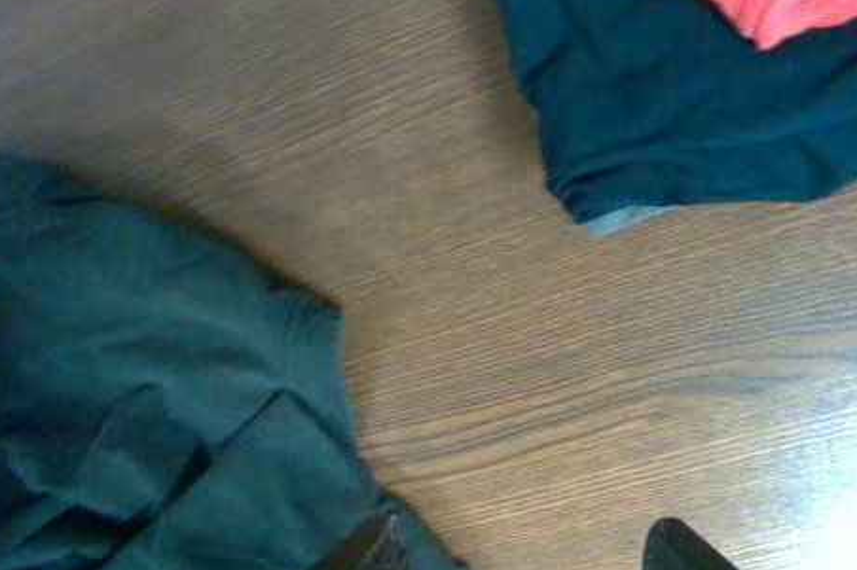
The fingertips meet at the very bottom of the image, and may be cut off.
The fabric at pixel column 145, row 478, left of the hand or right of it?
left
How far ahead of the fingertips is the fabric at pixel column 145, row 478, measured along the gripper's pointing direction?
~18.8 centimetres
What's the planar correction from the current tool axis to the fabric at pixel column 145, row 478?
left: 20.2 centimetres, then down: 13.9 centimetres
